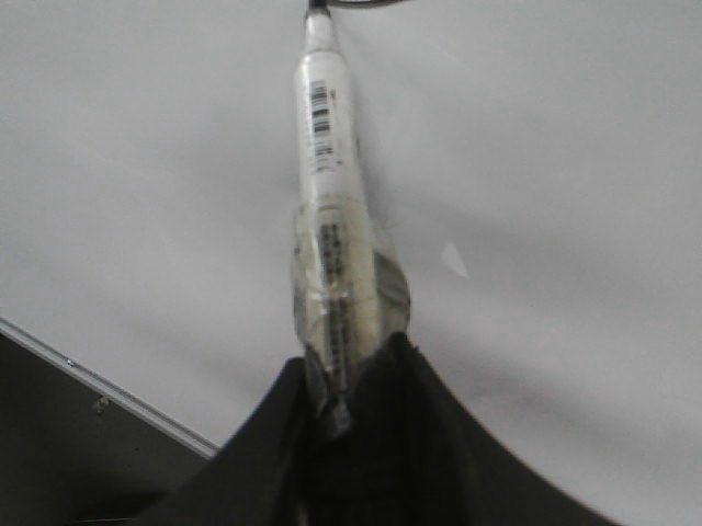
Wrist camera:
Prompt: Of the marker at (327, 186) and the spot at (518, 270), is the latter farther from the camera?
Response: Yep

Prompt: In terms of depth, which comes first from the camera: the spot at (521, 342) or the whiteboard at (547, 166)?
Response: The whiteboard at (547, 166)

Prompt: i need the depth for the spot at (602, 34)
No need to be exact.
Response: 13 cm

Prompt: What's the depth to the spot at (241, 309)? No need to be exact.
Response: 24 cm

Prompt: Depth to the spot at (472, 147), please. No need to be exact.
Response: 16 cm

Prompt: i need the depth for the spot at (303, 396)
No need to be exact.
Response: 10 cm

